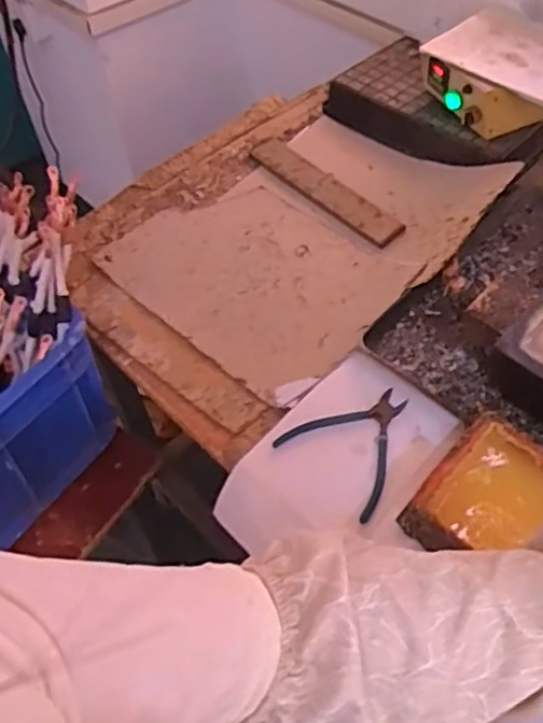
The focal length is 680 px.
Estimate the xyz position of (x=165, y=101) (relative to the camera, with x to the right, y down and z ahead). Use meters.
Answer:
(-0.254, -0.619, 1.593)

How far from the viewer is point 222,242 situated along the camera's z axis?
98.3 centimetres

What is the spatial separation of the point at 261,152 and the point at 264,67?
1.822 feet

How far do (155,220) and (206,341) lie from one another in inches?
9.57

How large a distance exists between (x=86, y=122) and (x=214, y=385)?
3.704ft

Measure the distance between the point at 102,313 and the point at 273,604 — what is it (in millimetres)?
613

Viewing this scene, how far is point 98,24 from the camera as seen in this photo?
55.79 inches

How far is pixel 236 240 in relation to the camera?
0.983m

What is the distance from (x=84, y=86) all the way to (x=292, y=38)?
508mm

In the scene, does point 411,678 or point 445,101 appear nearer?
point 411,678

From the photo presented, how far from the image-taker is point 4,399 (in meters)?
0.737

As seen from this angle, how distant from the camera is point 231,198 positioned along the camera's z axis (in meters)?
1.038

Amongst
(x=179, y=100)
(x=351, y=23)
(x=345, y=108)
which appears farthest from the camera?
(x=179, y=100)

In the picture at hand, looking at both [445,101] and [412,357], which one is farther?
[445,101]

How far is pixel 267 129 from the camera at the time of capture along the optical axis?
3.694 ft

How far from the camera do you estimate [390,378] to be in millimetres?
777

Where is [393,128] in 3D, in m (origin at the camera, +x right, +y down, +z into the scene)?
(0.197, -0.380, 1.059)

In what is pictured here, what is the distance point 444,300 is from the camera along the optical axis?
0.837 m

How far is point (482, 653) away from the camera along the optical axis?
0.387m

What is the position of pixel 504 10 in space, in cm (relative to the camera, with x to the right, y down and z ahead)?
(39.4, -59.8, 104.9)

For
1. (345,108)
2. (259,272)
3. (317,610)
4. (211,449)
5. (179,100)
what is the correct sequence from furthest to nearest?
1. (179,100)
2. (345,108)
3. (259,272)
4. (211,449)
5. (317,610)

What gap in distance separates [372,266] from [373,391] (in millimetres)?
222

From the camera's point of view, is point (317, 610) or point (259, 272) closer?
point (317, 610)
